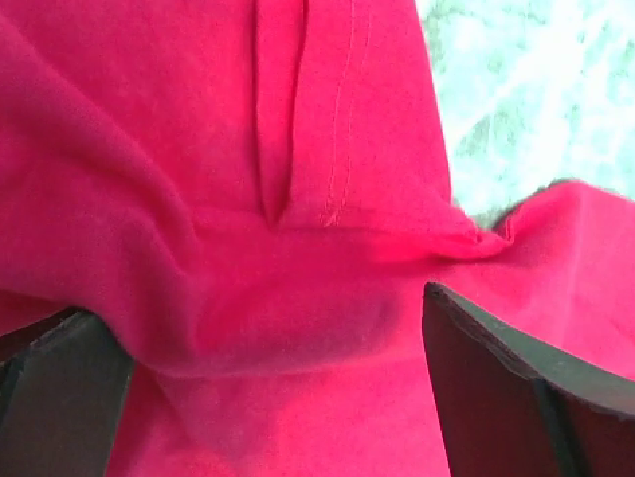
Input: Determine the additional camera distance of the spot at pixel (310, 280) over the spot at pixel (120, 290). In centimeters, please.
Output: It's 3.3 centimetres deeper.
Input: How much deeper does the spot at pixel (114, 411) sit in the image than the spot at pixel (512, 457) in centimeters?
Output: Just about 4.1 centimetres.
Input: Estimate the true distance between the spot at pixel (120, 290) and the spot at pixel (114, 411). In centimeters, please.
Output: roughly 3.0 centimetres
Input: Tell me which of the spot at pixel (152, 70) and the spot at pixel (588, 430) is more distant from the lens.
Output: The spot at pixel (152, 70), by depth.
Input: Work out how far the spot at pixel (278, 329) is from the camera's viewpoint. In centimeters, please.
Output: Its depth is about 15.0 centimetres.
Input: In three-dimensional space, how far apart are the spot at pixel (278, 329) and the spot at pixel (588, 430) in centimeters?
Output: Around 9.7 centimetres, point to point.
